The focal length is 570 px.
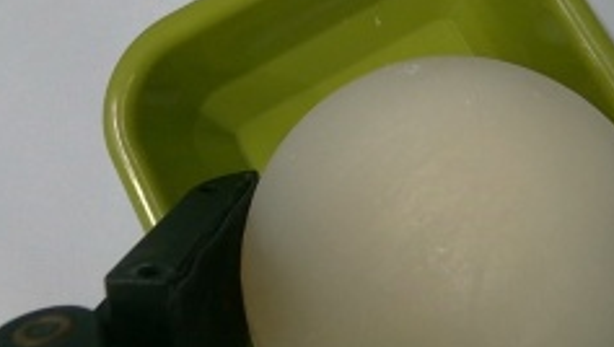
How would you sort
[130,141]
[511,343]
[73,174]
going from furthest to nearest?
[73,174] → [130,141] → [511,343]

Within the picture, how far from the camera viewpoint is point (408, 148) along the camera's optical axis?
71mm

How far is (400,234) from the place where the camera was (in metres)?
0.069

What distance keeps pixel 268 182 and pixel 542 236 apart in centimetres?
3.8

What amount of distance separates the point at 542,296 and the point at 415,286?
0.015 metres

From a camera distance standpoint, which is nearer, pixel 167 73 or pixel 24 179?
pixel 167 73

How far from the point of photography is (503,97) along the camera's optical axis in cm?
7.2

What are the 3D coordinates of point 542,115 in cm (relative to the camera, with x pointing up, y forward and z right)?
(0.8, 7.0, 3.1)

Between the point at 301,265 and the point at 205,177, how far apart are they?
56 millimetres

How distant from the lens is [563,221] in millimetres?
66

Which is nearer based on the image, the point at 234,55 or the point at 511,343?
the point at 511,343

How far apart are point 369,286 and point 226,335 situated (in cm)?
2.2

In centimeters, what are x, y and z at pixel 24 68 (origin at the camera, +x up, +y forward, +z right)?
(2.8, 16.4, -7.5)

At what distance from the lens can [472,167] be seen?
0.069m

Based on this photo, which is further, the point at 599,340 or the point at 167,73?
the point at 167,73

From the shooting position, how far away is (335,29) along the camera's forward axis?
126 mm

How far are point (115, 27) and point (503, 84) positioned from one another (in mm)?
119

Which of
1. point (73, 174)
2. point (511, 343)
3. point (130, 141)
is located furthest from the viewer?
point (73, 174)

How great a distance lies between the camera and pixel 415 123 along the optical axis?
0.072 m

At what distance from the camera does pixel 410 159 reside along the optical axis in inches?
2.79

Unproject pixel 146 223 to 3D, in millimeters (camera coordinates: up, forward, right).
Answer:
(-9, 109, -29)

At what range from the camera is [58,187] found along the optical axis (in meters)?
0.156
